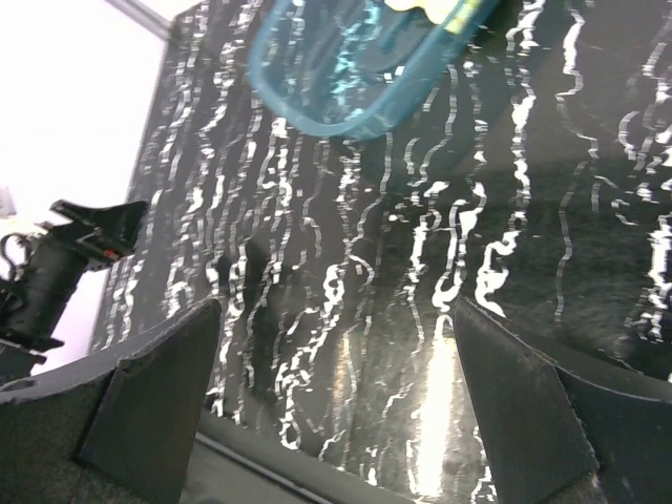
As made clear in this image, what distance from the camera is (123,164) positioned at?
0.829 metres

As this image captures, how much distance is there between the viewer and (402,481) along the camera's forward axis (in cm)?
36.3

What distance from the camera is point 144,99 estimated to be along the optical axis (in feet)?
2.786

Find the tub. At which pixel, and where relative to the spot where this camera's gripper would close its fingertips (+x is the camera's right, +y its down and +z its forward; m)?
(347, 84), offset (0.010, -0.234, 0.363)

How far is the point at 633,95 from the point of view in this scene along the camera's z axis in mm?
324

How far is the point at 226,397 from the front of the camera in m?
0.516

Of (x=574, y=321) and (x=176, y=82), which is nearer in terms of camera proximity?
(x=574, y=321)

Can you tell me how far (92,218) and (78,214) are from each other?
0.016 meters

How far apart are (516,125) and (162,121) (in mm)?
654

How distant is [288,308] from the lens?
48.7 centimetres

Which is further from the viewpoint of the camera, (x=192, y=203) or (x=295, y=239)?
(x=192, y=203)

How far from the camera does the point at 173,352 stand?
10.9cm

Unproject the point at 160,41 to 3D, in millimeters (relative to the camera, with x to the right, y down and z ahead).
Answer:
(-385, -460, 870)

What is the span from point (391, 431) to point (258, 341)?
0.200 meters

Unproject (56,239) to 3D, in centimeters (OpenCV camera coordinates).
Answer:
(-31.8, -1.9, 45.6)

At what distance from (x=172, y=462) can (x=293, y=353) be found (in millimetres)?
364

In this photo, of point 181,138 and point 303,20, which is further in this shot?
point 181,138

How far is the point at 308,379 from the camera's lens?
44.8cm
